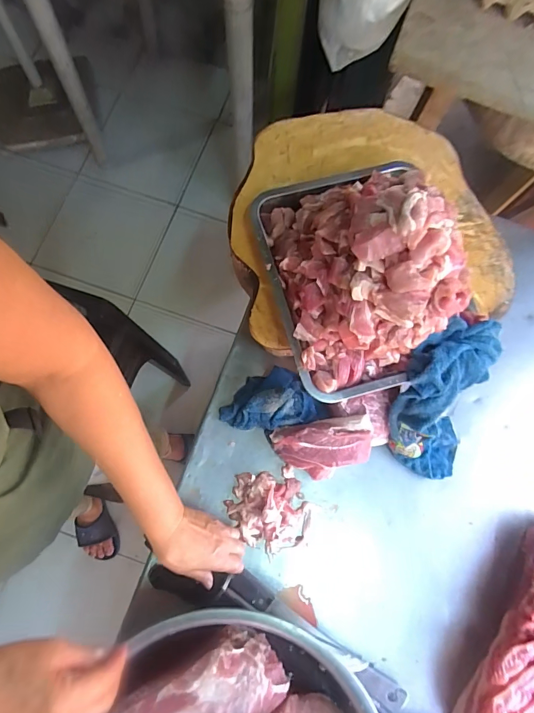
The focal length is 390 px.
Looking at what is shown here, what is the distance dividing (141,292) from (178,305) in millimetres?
164

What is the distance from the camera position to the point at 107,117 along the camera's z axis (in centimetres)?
156.5

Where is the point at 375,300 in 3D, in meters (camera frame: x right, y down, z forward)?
(0.118, -0.053, 0.454)

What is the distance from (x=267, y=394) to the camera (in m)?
0.576

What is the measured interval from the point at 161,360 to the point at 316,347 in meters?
0.590

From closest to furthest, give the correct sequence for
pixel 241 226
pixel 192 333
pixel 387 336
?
pixel 387 336 < pixel 241 226 < pixel 192 333

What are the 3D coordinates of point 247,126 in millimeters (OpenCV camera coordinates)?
(-60, -606, 1199)

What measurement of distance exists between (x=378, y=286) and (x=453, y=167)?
0.334 metres

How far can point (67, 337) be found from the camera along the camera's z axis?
0.309 m

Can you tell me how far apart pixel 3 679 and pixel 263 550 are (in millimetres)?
342

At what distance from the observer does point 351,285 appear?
463 mm

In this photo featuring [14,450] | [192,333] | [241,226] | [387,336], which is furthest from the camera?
[192,333]

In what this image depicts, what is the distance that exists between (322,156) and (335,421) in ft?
1.320

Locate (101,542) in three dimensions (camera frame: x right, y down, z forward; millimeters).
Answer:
(-496, 566, 1070)

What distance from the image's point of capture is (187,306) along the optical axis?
1.369 metres

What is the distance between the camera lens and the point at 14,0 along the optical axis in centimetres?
153.2

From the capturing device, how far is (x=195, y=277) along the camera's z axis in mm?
1409

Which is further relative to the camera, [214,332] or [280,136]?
[214,332]

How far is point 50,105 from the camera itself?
1497 mm

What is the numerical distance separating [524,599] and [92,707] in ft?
1.790

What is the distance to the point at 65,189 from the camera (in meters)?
1.534

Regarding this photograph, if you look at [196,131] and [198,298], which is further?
[196,131]

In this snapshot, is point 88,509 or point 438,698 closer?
point 438,698
